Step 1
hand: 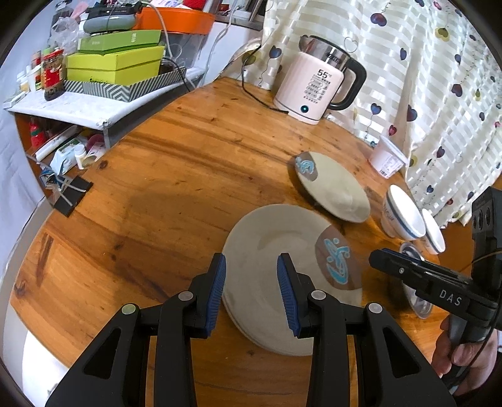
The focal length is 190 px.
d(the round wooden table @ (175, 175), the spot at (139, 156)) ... 60 millimeters.
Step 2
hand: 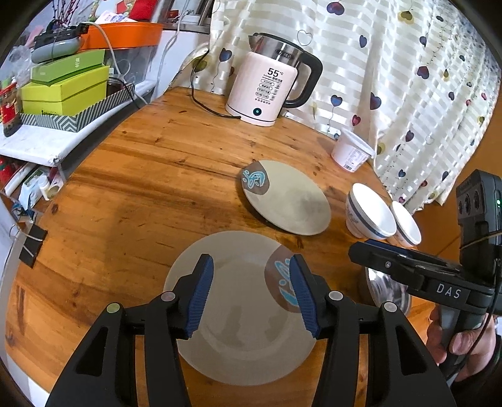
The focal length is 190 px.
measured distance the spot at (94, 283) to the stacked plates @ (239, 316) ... 143 millimeters.
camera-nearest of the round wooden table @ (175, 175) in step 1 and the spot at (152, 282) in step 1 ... The spot at (152, 282) in step 1.
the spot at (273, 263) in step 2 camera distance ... 195 millimeters.
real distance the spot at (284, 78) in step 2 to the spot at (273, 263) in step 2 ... 410 millimeters.
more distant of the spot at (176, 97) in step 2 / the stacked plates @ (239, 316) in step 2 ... The spot at (176, 97) in step 2.
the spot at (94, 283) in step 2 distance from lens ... 128 millimeters.
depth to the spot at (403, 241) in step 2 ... 289 millimeters.
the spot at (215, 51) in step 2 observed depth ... 442 millimeters.
